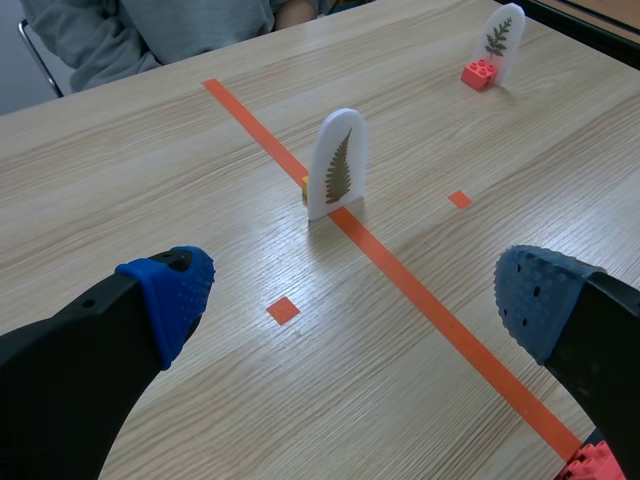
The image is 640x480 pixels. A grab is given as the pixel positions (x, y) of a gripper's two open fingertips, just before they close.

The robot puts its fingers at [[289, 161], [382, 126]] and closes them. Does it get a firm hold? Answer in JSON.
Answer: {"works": true}

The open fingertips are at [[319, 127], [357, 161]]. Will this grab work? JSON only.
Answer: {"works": true}

